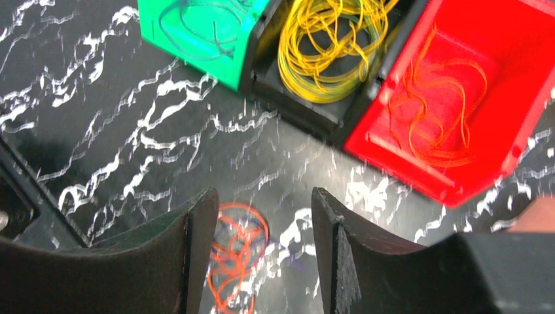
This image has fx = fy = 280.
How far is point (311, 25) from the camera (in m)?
0.289
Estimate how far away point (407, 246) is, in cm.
6.9
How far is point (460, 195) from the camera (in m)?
0.254
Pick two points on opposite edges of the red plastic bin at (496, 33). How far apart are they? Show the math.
Real size ~ 12.0 cm
Opposite edges: (402, 50), (534, 123)
Apparent size = sqrt((534 - 402)**2 + (123 - 50)**2) = 151 px
